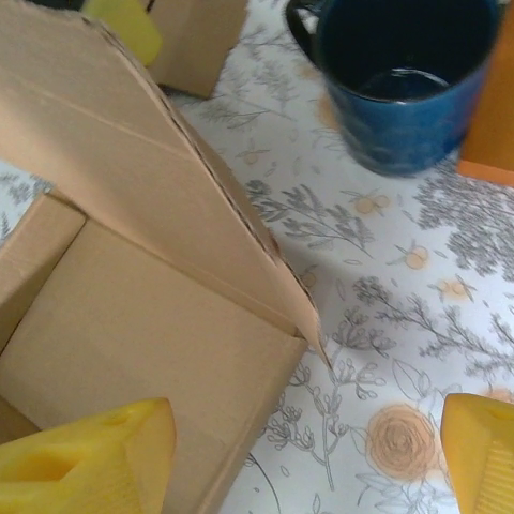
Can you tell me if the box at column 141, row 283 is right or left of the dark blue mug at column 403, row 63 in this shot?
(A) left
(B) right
A
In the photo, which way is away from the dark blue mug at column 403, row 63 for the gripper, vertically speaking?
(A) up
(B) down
B
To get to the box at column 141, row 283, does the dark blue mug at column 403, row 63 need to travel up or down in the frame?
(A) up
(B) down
B
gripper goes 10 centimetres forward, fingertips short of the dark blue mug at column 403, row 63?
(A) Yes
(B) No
A
